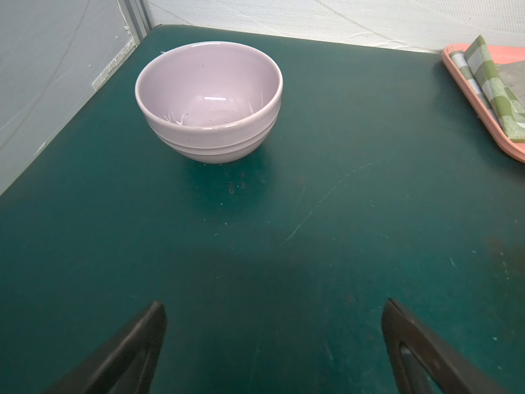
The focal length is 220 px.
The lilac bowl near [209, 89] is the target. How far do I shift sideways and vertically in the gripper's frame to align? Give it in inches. left: 2.6 inches, then up: 2.9 inches
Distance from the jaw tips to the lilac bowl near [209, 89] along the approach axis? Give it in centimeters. 18.5 centimeters
